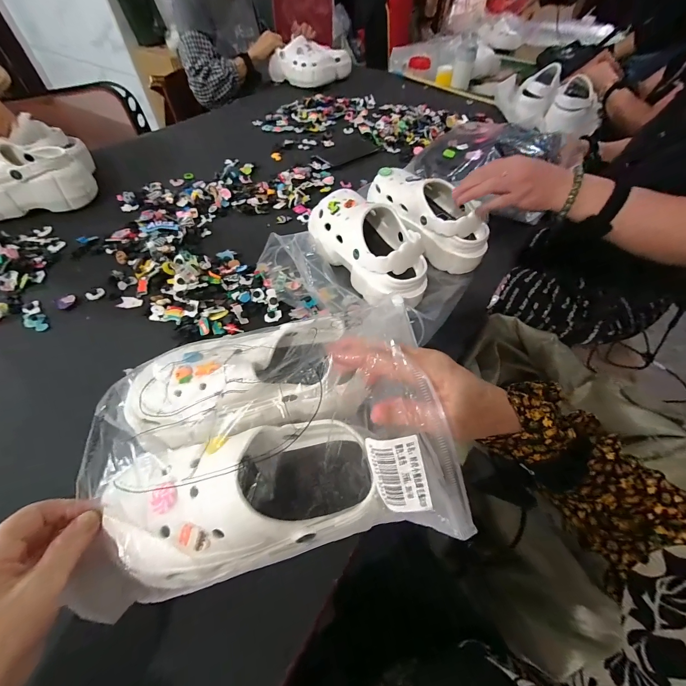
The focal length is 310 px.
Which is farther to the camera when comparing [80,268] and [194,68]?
[194,68]

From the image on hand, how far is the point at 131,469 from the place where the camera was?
243 millimetres

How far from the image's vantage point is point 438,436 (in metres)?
0.20

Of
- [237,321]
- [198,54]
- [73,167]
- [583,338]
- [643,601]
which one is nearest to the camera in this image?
[643,601]

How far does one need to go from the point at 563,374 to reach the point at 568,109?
794 mm

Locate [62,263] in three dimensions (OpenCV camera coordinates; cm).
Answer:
(-48.2, -13.6, 52.6)

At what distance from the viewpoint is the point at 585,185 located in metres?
0.45

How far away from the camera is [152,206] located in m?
0.61

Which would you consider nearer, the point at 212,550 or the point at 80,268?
the point at 212,550

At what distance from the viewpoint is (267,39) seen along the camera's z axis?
1.06m

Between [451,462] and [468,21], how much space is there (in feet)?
9.53

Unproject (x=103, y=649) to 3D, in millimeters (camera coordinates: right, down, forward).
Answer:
(-188, 240, 240)

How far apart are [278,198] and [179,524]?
1.982ft

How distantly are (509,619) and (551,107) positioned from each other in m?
1.29

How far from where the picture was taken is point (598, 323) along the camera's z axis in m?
0.77

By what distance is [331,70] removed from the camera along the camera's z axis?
1076mm

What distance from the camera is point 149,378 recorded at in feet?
1.00

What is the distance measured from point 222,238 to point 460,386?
517 millimetres

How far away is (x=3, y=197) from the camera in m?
0.55

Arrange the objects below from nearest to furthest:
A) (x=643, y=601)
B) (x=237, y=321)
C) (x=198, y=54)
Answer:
(x=643, y=601), (x=237, y=321), (x=198, y=54)

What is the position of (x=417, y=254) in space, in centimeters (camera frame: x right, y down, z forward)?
(10.7, -12.7, 43.9)

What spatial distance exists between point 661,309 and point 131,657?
1.09 meters
